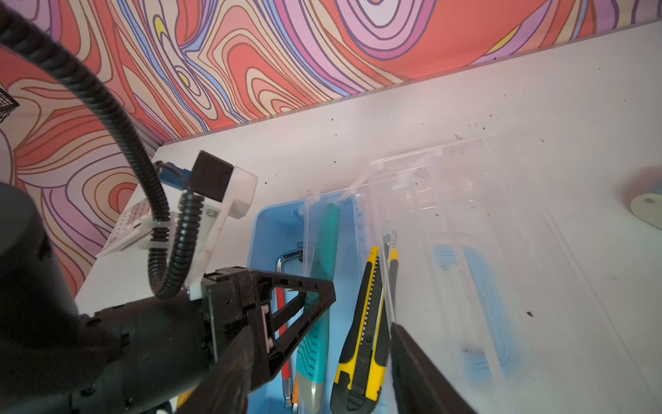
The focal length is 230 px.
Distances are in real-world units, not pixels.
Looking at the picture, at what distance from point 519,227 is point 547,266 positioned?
4.8 cm

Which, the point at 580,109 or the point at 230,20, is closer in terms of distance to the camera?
the point at 580,109

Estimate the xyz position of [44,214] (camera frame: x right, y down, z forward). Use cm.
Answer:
(-64.0, 1.6, 54.2)

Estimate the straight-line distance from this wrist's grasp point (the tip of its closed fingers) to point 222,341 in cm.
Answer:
6.3

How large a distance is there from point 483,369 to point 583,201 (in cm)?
22.1

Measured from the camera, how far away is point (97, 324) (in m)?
0.120

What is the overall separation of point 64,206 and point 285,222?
0.609m

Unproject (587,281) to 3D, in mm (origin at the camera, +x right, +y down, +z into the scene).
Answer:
(280, 73, 240)

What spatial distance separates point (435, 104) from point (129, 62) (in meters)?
0.709

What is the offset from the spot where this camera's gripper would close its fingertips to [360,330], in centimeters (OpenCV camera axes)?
(4.0, 5.6, 11.8)

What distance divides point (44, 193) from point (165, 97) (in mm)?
348

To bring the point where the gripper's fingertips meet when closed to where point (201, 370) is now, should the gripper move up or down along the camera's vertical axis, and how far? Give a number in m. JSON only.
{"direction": "down", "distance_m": 0.039}

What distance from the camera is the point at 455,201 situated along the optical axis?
32.8 centimetres

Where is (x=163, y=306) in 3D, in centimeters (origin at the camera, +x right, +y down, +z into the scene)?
(-9.0, 5.5, 13.6)

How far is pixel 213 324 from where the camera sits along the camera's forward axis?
125 millimetres

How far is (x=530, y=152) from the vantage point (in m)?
0.324

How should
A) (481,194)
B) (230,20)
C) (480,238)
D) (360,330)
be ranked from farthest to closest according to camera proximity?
(230,20) > (481,194) > (480,238) > (360,330)

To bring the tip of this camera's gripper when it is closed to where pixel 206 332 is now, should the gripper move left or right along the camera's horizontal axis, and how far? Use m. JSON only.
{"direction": "left", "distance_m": 0.065}

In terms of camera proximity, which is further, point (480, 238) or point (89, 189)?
point (89, 189)

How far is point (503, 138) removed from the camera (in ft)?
1.141

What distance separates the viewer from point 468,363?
0.795ft

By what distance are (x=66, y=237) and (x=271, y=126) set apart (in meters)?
0.569

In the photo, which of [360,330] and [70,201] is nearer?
[360,330]

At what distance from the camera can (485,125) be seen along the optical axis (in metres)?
0.369

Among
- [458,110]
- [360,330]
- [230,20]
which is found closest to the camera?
[360,330]

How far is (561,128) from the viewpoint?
1.063 feet

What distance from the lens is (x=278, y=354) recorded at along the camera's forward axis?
0.154 meters
